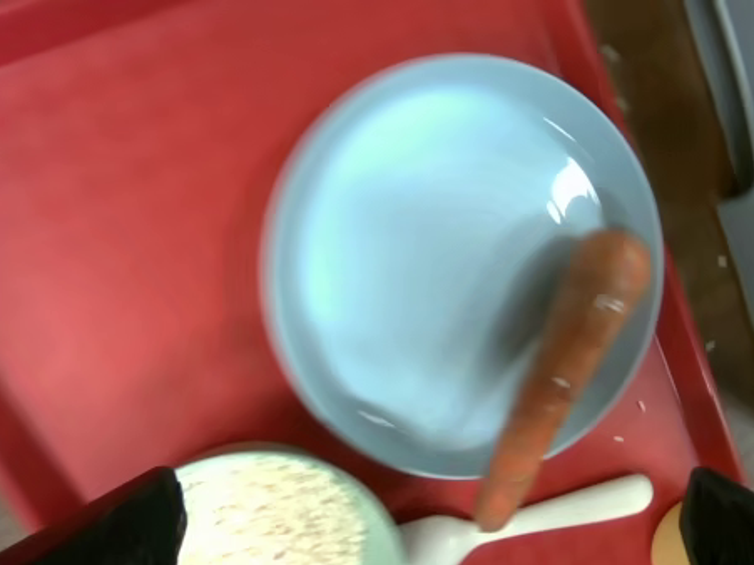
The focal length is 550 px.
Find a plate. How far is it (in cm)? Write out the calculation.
Location: (463, 166)
Edges: (462, 55), (462, 477)
Span in the image = 477 − 55 = 422 px
True span ≈ 18.4 cm
Distance = focal length × true span ÷ span in the image = 550 × 18.4 ÷ 422 = 24.0 cm
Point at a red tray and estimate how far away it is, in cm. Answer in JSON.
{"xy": [107, 116], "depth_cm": 20.5}
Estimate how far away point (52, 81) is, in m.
0.20
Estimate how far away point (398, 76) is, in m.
0.22
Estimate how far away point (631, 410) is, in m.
0.29
